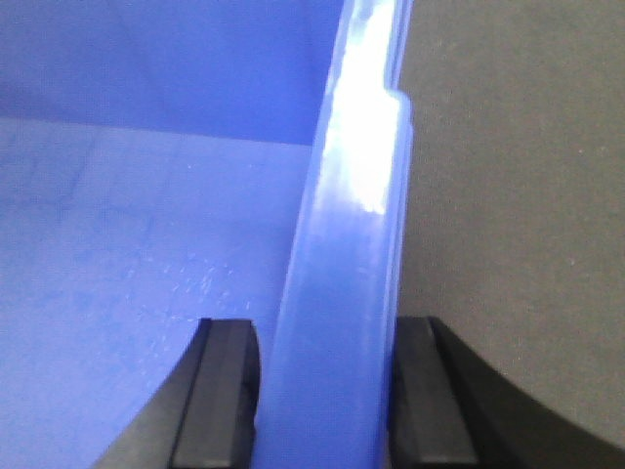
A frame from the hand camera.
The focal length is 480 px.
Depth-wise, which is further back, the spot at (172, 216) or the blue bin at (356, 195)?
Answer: The spot at (172, 216)
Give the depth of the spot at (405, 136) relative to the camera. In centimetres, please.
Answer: 12 centimetres
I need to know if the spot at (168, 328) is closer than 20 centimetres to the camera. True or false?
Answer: False
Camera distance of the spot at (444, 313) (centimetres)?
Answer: 40 centimetres
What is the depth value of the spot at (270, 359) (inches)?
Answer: 4 inches
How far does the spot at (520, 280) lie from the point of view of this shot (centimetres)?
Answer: 41 centimetres
